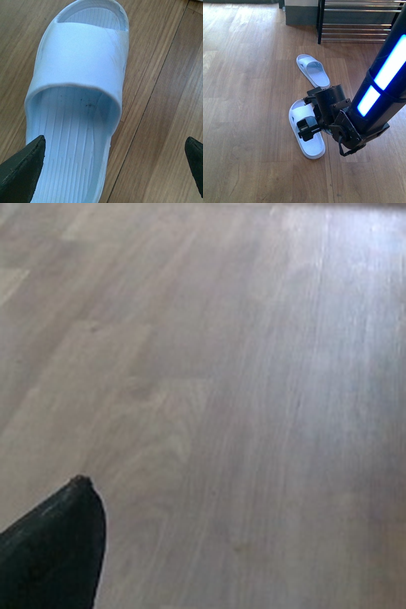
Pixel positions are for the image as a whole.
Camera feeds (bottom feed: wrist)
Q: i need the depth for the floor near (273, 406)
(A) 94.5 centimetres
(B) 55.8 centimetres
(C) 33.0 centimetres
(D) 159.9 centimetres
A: A
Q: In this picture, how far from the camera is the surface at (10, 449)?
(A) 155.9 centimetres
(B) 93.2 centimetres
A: B
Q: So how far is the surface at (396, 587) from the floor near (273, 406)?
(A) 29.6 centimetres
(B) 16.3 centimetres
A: A
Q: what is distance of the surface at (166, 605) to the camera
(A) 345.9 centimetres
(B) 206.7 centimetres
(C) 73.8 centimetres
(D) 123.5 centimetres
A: C
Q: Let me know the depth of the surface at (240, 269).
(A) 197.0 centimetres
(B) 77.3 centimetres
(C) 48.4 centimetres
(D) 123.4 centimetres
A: D
